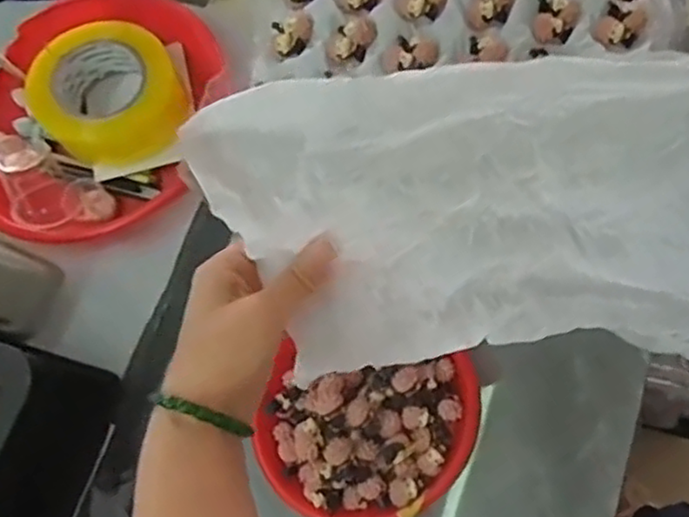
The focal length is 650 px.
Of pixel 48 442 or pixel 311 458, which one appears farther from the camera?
pixel 48 442

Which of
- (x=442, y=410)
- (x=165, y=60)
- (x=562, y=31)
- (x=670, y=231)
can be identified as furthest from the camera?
(x=165, y=60)

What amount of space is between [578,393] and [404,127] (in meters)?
0.295

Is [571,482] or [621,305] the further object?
[571,482]

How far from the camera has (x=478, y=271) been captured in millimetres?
381

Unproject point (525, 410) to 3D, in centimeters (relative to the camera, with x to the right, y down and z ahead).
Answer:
(14.9, 12.5, 52.0)

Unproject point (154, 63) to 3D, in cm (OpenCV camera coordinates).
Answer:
(-16.8, -18.1, 65.0)

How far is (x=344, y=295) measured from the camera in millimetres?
371

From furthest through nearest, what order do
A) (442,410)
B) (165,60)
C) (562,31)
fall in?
(165,60) > (442,410) > (562,31)

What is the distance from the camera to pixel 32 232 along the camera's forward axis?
0.653 meters

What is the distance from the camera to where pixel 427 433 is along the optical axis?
525 millimetres

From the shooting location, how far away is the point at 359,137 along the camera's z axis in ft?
1.117

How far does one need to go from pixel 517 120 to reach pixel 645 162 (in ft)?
0.259

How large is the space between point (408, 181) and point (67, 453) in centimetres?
51.0

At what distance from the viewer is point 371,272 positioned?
1.208 ft

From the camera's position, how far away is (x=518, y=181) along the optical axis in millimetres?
363

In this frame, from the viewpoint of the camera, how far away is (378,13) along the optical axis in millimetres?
503

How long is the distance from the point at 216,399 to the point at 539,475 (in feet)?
0.972

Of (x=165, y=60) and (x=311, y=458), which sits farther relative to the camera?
(x=165, y=60)

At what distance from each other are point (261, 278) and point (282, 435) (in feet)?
0.717

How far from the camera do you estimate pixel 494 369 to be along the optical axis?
0.528 m

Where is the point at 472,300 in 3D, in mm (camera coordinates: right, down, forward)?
(79, 26, 388)

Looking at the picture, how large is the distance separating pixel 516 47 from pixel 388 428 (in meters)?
0.309
